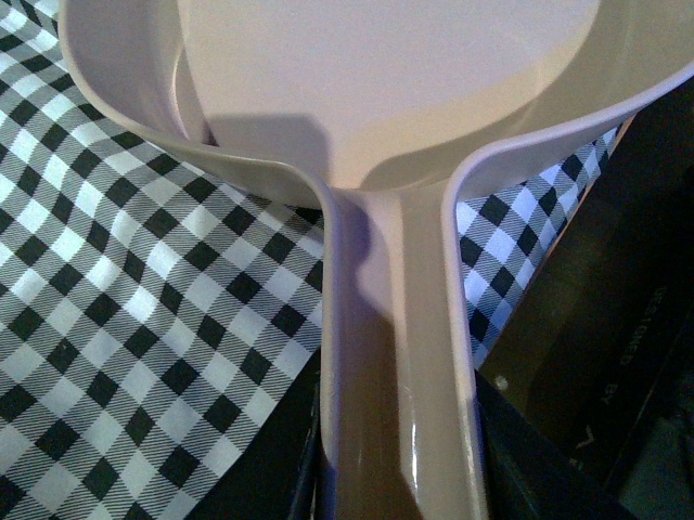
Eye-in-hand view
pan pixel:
(380,88)
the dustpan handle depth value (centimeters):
9.3
